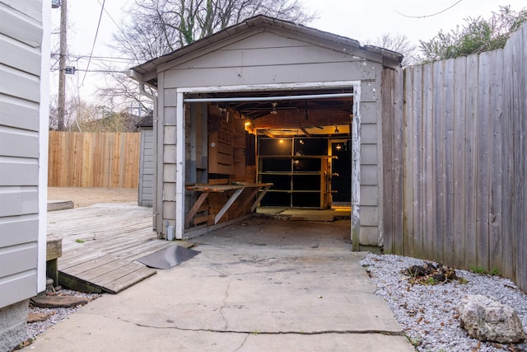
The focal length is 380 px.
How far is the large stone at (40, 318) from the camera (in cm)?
259.6
